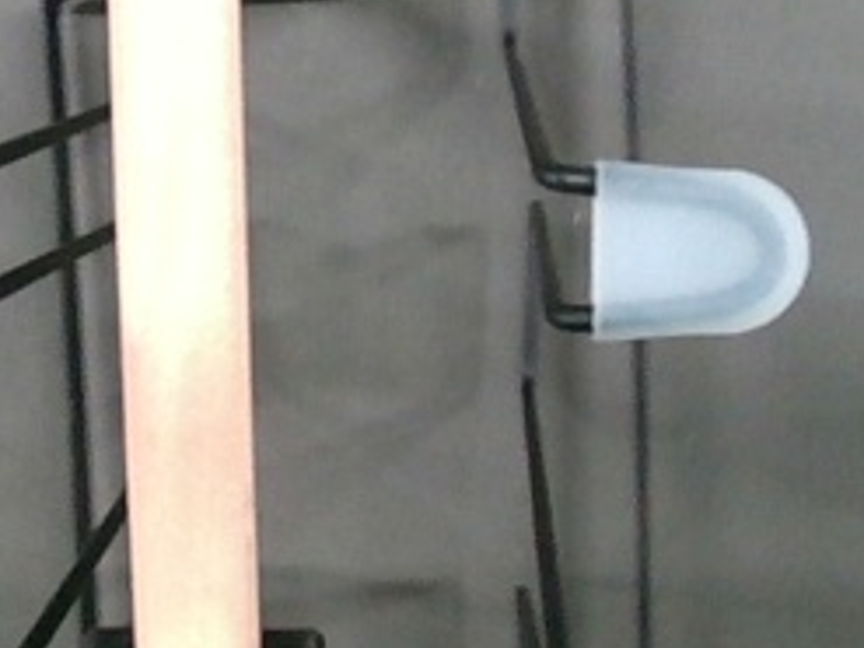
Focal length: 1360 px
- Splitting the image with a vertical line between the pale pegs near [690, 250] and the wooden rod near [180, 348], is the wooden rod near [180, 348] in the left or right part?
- Left.
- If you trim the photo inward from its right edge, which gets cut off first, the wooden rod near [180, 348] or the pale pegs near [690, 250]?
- The pale pegs.
